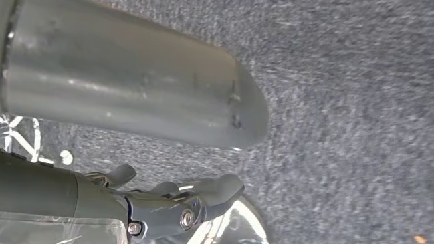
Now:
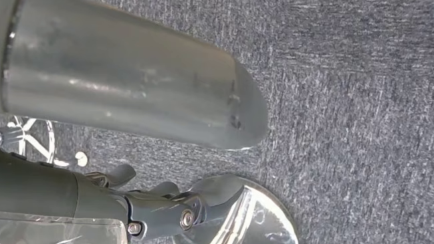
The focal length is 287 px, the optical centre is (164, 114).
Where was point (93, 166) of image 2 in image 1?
[78, 165]
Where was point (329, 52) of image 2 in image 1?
[307, 69]
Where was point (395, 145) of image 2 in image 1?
[363, 162]
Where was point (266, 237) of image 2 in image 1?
[240, 242]
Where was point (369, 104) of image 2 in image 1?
[342, 121]
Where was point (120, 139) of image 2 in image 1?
[105, 140]
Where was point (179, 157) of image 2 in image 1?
[161, 161]
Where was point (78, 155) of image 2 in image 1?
[63, 153]
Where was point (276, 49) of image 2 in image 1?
[258, 63]
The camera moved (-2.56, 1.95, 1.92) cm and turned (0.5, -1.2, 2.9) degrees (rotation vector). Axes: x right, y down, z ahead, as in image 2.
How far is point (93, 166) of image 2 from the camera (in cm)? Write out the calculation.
Same point in image 1: (78, 165)
Lens distortion: small
Corrected for the turn = (78, 165) rotated by (-0.5, 1.2, -2.9) degrees = (87, 171)
Disparity in x = 87 - 93 = -6 px, too small to triangulate
Depth by eye ~ 88.1 cm
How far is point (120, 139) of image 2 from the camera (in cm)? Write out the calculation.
Same point in image 1: (105, 140)
Lens distortion: small
Corrected for the turn = (105, 140) rotated by (-0.5, 1.2, -2.9) degrees = (113, 145)
Disparity in x = 113 - 120 = -7 px, too small to triangulate
Depth by eye ~ 82.7 cm
